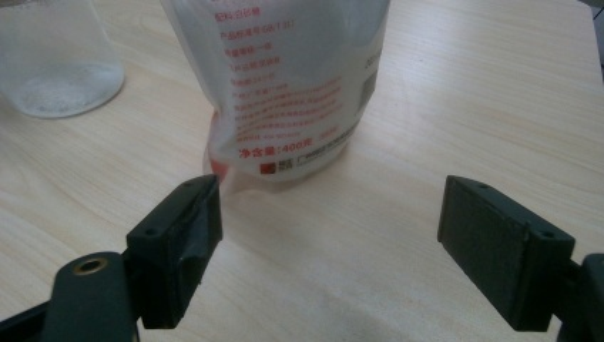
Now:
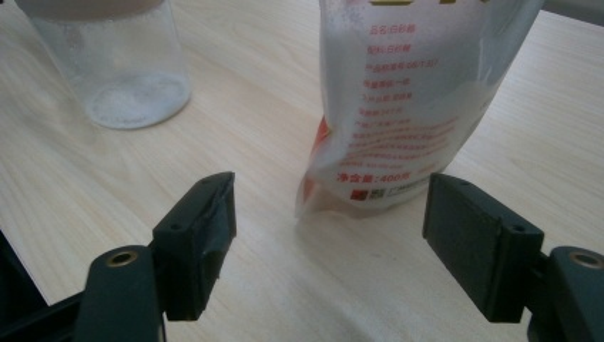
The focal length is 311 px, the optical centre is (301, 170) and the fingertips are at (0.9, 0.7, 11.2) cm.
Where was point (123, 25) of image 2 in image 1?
out of view
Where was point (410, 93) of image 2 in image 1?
[277, 57]
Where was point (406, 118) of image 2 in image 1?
[283, 84]
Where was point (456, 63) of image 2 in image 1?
[315, 21]
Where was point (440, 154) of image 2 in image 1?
[338, 116]
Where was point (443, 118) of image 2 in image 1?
[323, 79]
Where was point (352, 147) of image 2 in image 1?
[239, 120]
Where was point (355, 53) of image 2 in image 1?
[205, 22]
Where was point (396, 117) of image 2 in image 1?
[271, 83]
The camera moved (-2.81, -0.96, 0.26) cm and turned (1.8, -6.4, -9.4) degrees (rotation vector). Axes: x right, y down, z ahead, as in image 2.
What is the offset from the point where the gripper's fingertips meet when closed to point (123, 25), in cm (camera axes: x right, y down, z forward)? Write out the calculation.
Same point in image 1: out of view, so can't triangulate
Depth: about 16.9 cm
Right of the camera: about -9.8 cm
Down from the camera: about -8.0 cm
Offset = (right, down, depth) - fingertips = (-9.8, -8.0, 16.9) - (0.9, 0.7, 11.2) = (-10.7, -8.7, 5.7) cm
Between the fingers? no
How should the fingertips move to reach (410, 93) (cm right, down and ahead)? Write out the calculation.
Same point in image 1: (277, 57)
Lens distortion: small
Corrected for the turn = (277, 57) rotated by (-1.8, 6.4, 9.4) degrees = (330, 68)
Shift in x = 330 - 410 = -80 px
Pixels from centre = 330 - 301 = 29 px
Depth = (focal length * move right - pixels from centre * move ahead) / shift = (311 * (-2.81) - 29 * 0.26) / (-80) = (-873.91 - 7.54) / (-80) = -881.45 / (-80) = 11.0 cm
Right of the camera = (x - centre x) * depth / focal length = (410 - 301) * 11.0 / 311 = 3.9 cm
Down from the camera = (y - centre y) * depth / focal length = (93 - 170) * 11.0 / 311 = -2.7 cm
Offset = (right, down, depth) - fingertips = (3.9, -2.7, 11.0) - (0.9, 0.7, 11.2) = (3.0, -3.4, -0.2) cm
Between the fingers? no
